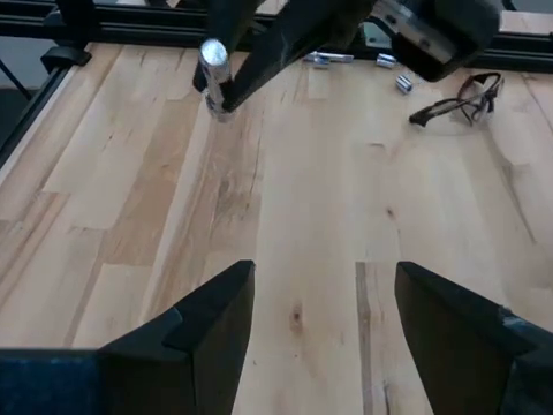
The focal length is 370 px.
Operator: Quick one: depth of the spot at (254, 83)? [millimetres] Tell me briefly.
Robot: The camera sees the spot at (254, 83) at a depth of 169 millimetres.
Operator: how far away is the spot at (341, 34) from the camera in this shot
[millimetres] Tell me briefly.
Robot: The estimated depth of the spot at (341, 34) from the camera is 182 millimetres.
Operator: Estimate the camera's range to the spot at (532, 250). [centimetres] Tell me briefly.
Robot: Seen from the camera, the spot at (532, 250) lies at a depth of 34.5 centimetres.
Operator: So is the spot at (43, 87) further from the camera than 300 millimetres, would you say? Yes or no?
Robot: Yes
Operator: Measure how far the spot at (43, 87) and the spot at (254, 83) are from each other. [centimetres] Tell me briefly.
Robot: Straight-line distance, the spot at (43, 87) to the spot at (254, 83): 42.5 centimetres.
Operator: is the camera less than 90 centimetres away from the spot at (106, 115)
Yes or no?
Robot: Yes
